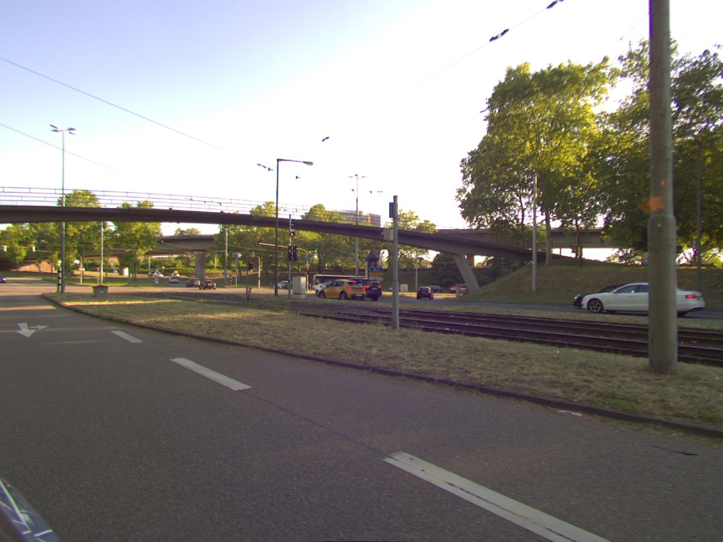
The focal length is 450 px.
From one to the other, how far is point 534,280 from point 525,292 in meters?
1.34

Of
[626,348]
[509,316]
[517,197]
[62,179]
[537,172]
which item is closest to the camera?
[626,348]

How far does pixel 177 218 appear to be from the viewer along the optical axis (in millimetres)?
36242

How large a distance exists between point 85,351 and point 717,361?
1072 cm

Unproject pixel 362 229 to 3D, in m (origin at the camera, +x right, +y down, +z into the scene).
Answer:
(0.15, -3.78, 42.20)

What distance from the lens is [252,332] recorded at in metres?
10.4

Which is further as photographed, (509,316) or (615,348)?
(509,316)

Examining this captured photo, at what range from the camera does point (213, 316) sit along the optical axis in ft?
48.8

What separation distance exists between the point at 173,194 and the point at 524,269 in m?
34.0

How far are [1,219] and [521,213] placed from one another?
54.1 meters

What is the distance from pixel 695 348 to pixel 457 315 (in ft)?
25.1

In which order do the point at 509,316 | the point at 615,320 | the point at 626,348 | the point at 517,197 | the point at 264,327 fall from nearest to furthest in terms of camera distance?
the point at 626,348 < the point at 264,327 < the point at 615,320 < the point at 509,316 < the point at 517,197

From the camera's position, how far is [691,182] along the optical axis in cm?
3118

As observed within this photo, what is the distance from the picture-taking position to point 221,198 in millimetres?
36379

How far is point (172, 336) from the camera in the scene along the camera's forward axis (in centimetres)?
1119

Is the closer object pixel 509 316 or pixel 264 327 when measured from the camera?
pixel 264 327

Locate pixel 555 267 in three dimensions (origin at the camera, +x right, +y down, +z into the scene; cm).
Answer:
(1791, -30, 4154)

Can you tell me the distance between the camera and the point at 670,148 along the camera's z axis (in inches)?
227

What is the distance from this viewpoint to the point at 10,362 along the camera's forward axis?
7.87 metres

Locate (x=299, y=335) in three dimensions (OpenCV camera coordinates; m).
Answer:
(-1.33, 1.35, 9.76)

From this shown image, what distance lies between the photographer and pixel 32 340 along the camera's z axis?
35.5 ft

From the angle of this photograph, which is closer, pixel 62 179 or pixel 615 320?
pixel 615 320

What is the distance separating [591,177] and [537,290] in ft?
37.3
